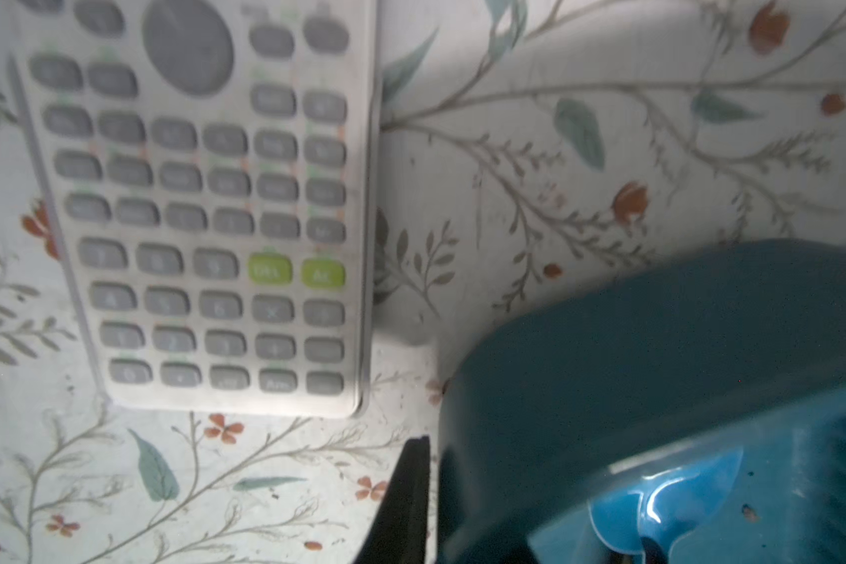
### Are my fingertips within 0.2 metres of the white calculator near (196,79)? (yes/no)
yes

